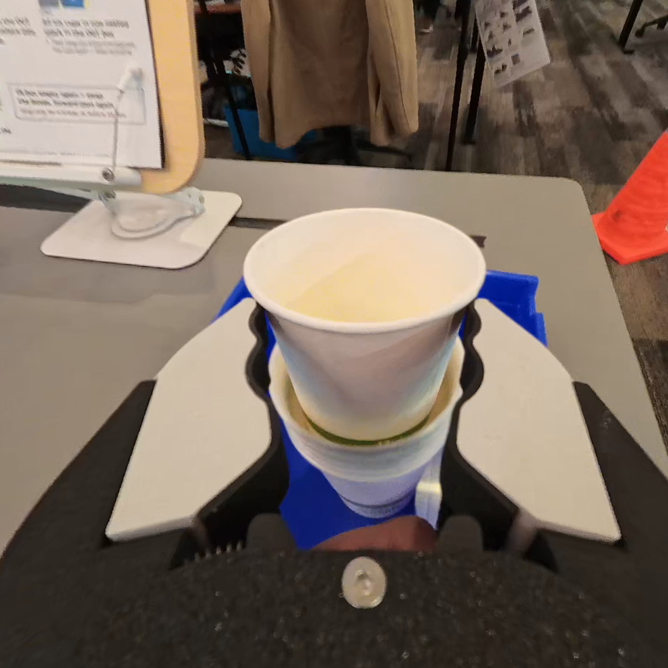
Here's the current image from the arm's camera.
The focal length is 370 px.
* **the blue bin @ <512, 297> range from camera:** 26.2 centimetres
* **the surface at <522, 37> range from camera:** 165.2 centimetres
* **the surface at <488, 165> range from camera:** 190.3 centimetres
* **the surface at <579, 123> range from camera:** 211.8 centimetres
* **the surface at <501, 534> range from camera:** 6.5 centimetres
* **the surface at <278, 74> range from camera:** 132.6 centimetres
